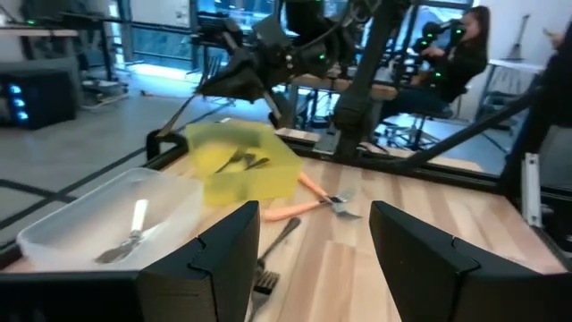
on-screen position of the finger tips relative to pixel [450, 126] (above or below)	Below
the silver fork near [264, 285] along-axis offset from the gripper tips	18 cm
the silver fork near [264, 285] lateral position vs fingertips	Left by 4 cm
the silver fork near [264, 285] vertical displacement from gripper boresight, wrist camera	Down by 20 cm
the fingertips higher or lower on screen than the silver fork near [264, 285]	Higher
